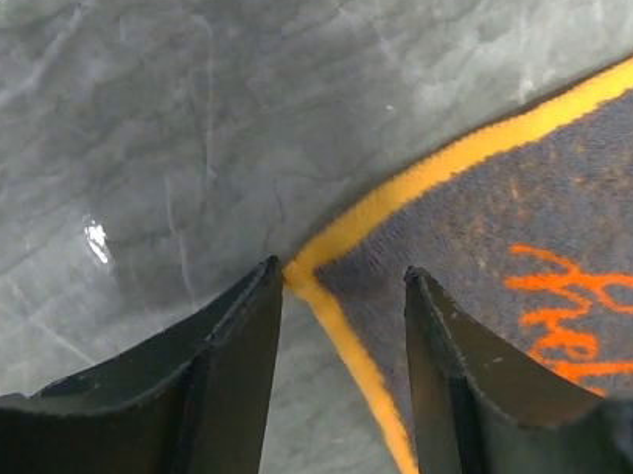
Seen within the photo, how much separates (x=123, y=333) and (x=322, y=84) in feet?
0.254

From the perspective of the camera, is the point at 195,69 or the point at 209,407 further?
the point at 195,69

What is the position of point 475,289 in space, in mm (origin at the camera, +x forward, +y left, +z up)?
(176, -46, -15)

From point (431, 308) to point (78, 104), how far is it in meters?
0.082

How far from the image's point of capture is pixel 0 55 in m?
0.119

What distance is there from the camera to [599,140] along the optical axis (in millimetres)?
162

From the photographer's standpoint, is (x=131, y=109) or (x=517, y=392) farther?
(x=131, y=109)

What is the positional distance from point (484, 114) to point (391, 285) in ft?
0.172

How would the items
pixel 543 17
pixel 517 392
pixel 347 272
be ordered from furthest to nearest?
1. pixel 347 272
2. pixel 543 17
3. pixel 517 392

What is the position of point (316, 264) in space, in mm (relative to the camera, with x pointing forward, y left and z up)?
(159, 0, -7)

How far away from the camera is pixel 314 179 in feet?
0.484

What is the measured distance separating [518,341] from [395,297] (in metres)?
0.049

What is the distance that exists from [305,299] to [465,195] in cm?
5.1

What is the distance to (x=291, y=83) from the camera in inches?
5.32

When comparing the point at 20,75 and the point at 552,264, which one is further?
the point at 552,264

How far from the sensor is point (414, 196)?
0.156m

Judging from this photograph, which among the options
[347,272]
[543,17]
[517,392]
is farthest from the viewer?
[347,272]

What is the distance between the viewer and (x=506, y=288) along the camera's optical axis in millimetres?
179

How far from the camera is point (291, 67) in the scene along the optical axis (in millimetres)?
134

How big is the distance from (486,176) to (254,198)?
0.201 feet

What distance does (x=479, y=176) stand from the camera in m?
0.158

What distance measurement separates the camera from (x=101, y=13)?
120 mm

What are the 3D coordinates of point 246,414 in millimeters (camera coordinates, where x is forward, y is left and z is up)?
(112, 12, -32)
